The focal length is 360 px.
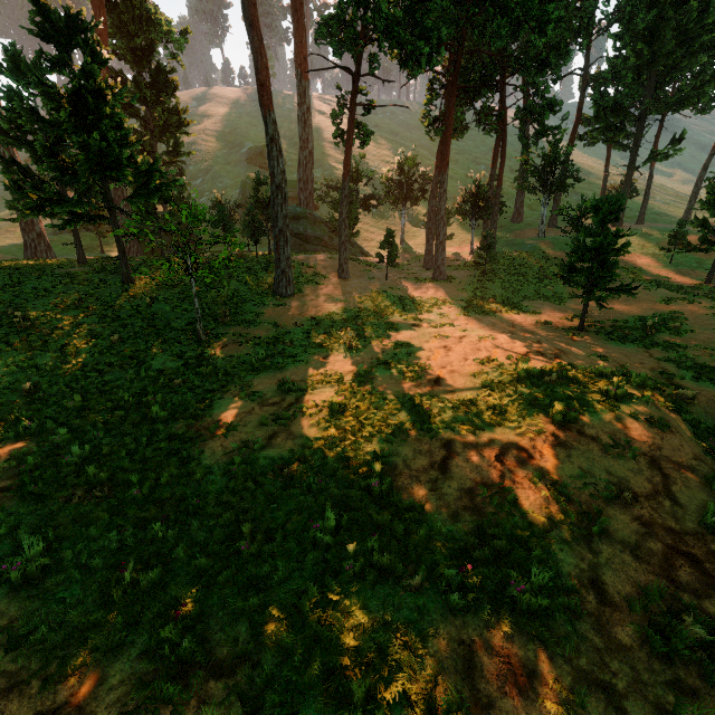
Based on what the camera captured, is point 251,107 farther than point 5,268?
Yes

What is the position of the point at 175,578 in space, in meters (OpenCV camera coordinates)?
(-2.75, 3.34, 5.41)

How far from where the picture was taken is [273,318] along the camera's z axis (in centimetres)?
1752

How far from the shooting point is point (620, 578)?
5391 millimetres

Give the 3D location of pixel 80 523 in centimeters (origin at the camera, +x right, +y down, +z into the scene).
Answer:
(-501, 301, 648)

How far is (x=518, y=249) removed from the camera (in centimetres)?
3494

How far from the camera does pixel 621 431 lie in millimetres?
8305

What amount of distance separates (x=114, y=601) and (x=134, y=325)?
1282 centimetres

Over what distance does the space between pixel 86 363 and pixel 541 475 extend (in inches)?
578

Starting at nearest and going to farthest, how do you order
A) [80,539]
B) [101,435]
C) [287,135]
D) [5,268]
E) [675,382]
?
[80,539]
[101,435]
[675,382]
[5,268]
[287,135]

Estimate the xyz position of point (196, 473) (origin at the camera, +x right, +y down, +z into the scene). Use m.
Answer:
(-3.48, 2.49, 7.70)

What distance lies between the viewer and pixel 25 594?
206 inches

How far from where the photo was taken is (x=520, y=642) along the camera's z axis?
4.56 metres

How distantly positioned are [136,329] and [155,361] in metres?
2.74

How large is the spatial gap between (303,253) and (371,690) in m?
32.2

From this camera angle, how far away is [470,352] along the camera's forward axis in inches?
539

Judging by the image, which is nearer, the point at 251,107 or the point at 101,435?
the point at 101,435

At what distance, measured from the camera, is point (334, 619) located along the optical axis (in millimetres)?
4715

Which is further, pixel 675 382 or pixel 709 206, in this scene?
pixel 709 206

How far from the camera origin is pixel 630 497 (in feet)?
21.4

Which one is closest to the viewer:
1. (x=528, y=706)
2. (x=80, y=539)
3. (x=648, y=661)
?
(x=528, y=706)

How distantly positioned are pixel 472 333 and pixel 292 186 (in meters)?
37.5

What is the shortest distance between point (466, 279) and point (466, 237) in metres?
16.7
